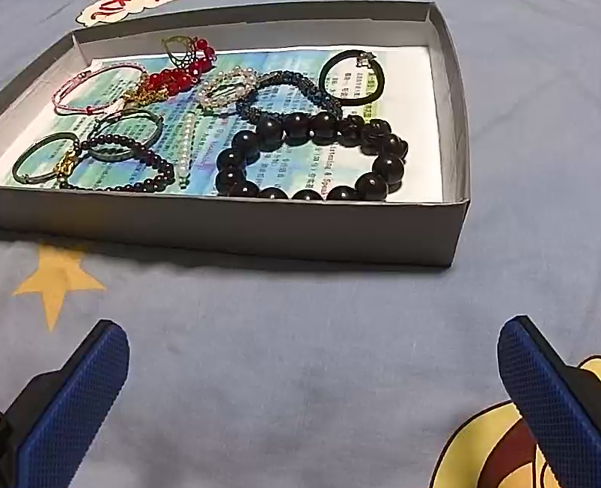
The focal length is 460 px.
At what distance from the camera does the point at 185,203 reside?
17.0cm

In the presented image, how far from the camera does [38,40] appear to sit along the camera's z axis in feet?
1.280

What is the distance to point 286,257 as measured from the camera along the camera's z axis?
7.31 inches

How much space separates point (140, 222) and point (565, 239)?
180 millimetres

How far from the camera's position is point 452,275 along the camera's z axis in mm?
169

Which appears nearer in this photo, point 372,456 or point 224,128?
point 372,456

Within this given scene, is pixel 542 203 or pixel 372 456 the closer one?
pixel 372 456

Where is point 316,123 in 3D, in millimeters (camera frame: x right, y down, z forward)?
(8, -62, 230)

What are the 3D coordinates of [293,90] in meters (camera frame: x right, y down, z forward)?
(-0.004, -0.093, 0.269)

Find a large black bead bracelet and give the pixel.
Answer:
(315, 157)

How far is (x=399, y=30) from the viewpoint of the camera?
283mm

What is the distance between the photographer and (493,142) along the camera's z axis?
0.221 meters

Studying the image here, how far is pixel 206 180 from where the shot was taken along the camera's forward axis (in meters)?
0.225

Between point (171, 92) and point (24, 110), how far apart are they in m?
0.121

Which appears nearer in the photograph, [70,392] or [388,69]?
[70,392]

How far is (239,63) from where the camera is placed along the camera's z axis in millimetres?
301

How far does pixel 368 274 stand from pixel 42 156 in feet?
0.718

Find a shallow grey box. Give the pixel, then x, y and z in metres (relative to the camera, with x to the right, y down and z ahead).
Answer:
[195, 228], at (-0.042, -0.006, 0.182)

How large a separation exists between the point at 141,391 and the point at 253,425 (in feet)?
0.156
